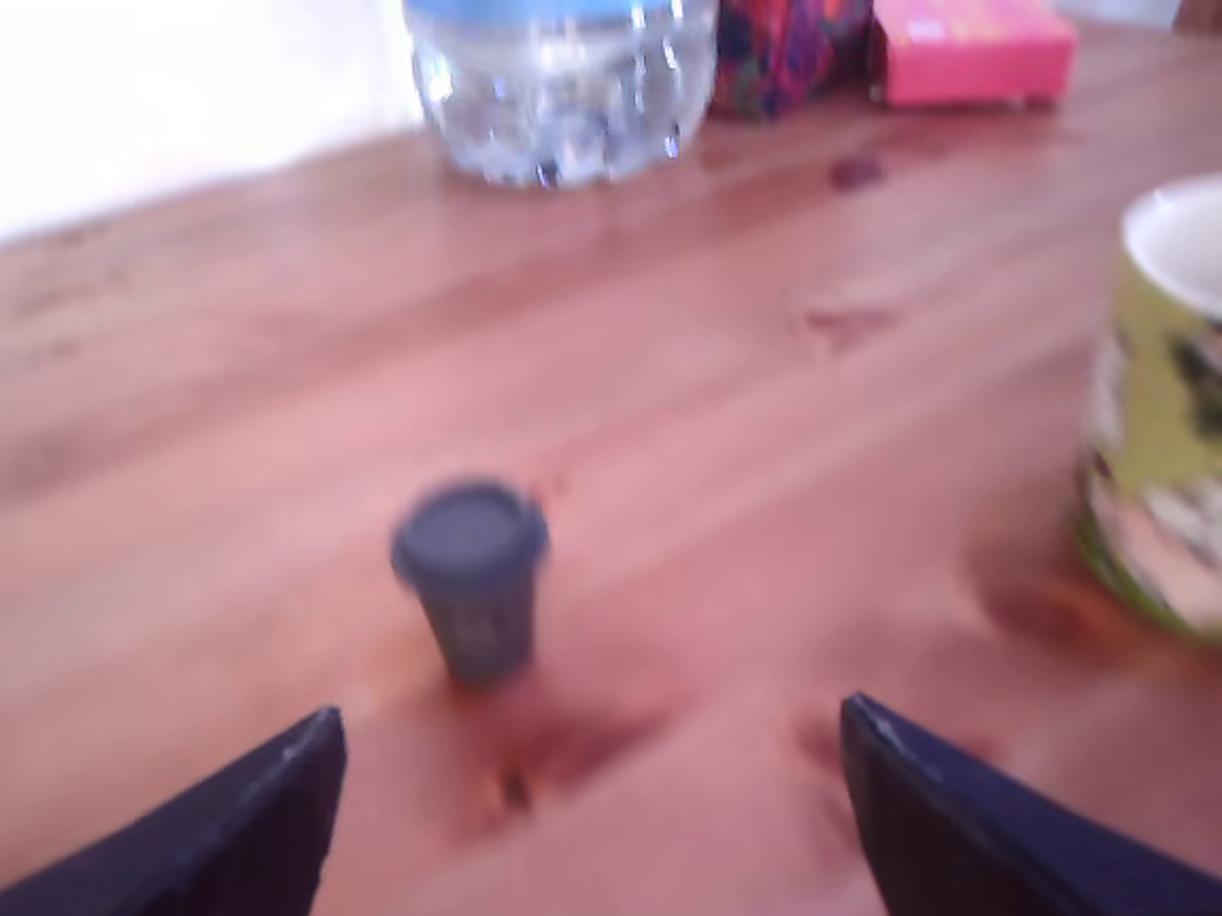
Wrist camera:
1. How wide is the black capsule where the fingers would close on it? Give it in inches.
1.2 inches
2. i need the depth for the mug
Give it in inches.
8.1 inches
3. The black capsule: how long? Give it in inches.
1.8 inches
